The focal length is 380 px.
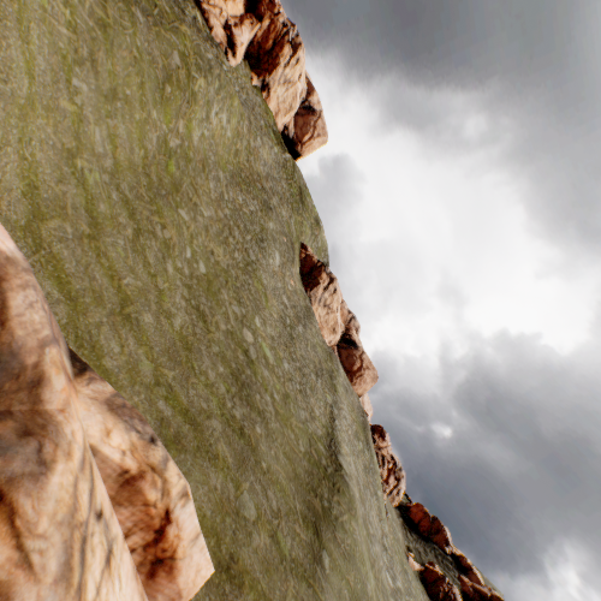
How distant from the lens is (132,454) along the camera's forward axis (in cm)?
825

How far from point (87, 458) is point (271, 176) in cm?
5592

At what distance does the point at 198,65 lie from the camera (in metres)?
30.8

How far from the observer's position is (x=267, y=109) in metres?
67.9

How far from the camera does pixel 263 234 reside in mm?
41176

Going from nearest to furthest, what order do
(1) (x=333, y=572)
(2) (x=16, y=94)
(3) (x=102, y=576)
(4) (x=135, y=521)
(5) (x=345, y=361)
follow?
(3) (x=102, y=576) < (4) (x=135, y=521) < (2) (x=16, y=94) < (1) (x=333, y=572) < (5) (x=345, y=361)

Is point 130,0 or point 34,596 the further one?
point 130,0

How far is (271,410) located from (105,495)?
16.7 meters

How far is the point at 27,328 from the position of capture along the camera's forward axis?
6428mm

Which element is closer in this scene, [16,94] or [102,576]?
[102,576]

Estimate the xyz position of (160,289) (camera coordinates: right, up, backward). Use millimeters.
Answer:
(-6819, 480, -18840)

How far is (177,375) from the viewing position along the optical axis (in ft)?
54.5

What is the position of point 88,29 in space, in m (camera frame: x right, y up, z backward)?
(-8.90, 11.25, -17.21)

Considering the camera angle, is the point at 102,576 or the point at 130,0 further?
the point at 130,0

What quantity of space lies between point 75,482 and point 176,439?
8410 millimetres

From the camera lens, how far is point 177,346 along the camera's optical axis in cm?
1784

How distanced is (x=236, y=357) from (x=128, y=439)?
1516 centimetres

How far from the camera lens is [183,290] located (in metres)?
21.2

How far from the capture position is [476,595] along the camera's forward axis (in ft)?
157

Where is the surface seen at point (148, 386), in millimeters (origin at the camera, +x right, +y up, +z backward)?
(-5729, -3275, -14260)

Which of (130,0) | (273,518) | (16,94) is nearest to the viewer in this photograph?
(16,94)

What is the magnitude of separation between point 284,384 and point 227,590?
1787 cm

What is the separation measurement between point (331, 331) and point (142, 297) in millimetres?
42012
